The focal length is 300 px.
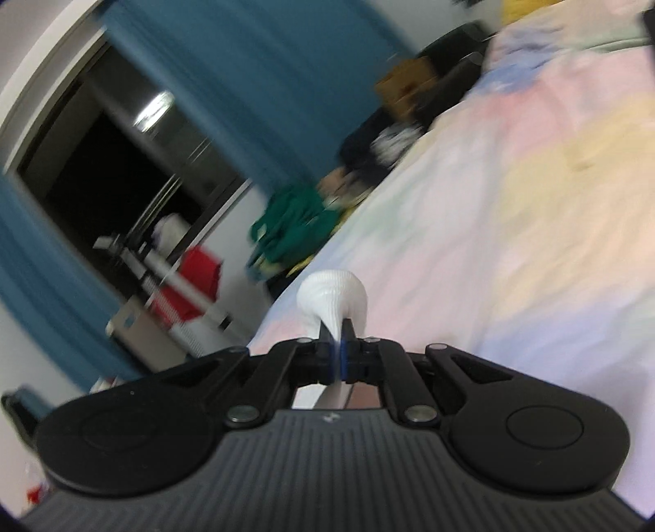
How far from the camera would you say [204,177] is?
5.704 feet

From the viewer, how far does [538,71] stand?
501 mm

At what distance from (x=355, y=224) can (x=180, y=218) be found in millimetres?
1988

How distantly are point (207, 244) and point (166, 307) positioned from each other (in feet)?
2.050

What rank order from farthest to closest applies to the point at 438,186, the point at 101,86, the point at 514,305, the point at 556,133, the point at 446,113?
the point at 101,86 > the point at 446,113 > the point at 438,186 > the point at 556,133 > the point at 514,305

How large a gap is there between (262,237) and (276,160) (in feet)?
1.694

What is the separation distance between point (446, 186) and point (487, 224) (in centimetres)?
14.6

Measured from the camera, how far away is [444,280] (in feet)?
1.100

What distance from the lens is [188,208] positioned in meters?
2.031

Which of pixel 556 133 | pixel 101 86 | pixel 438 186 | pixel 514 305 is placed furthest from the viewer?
pixel 101 86

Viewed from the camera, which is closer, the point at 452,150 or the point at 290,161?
the point at 452,150

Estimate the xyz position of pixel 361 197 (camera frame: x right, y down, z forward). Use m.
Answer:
(0.117, -0.258, 1.314)

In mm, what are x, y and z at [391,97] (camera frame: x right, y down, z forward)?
(319, -888, 1526)

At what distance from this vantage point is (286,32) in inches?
58.12

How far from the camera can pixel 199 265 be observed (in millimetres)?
1338

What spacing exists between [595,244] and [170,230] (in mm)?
2453

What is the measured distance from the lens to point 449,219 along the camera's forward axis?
41.4 centimetres

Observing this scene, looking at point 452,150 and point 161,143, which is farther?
point 161,143

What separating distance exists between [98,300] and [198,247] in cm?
91.2

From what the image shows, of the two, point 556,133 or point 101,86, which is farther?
point 101,86

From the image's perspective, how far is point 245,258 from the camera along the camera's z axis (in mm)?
1734

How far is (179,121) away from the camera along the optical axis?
1.609 metres

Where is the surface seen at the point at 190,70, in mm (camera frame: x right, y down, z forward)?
(-815, -1055, 1361)
